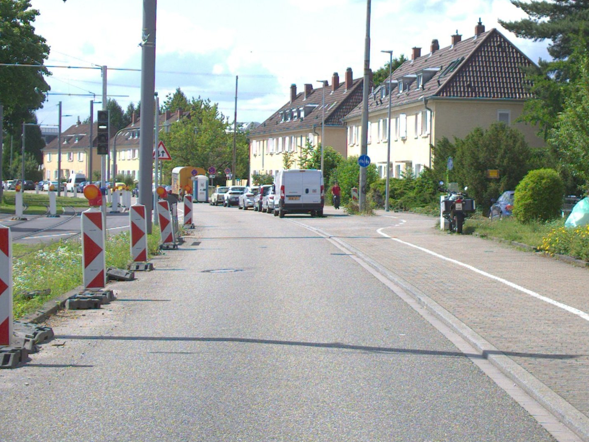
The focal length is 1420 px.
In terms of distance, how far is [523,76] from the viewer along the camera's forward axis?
77.5m

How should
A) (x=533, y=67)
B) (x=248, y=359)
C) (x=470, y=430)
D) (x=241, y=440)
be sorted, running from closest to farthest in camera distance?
(x=241, y=440) < (x=470, y=430) < (x=248, y=359) < (x=533, y=67)

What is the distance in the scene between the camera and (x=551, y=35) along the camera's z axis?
250ft

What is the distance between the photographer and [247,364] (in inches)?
466

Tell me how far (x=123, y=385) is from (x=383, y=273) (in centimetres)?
1331

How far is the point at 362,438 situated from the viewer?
8579 millimetres

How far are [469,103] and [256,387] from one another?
2644 inches

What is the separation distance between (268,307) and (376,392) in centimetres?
686

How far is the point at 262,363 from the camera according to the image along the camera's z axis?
468 inches

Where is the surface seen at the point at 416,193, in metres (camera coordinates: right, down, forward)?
(6.34, -1.42, 73.42)

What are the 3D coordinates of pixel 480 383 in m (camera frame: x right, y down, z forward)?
(1.44, 1.25, 10.97)

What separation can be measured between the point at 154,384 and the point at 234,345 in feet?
8.18

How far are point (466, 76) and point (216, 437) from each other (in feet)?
230

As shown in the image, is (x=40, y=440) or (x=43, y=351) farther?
(x=43, y=351)

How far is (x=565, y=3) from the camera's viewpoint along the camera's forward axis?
7412 centimetres

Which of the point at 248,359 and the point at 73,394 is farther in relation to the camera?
the point at 248,359

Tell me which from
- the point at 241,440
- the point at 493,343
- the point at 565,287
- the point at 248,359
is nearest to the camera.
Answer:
the point at 241,440

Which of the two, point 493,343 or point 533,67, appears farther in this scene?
point 533,67

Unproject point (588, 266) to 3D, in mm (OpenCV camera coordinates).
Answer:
(5190, 801, 24962)

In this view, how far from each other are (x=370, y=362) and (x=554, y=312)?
5.23 metres

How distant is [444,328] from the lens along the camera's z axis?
15048 millimetres

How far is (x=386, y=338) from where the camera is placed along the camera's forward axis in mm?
13968

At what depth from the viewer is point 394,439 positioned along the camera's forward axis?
8.45 metres
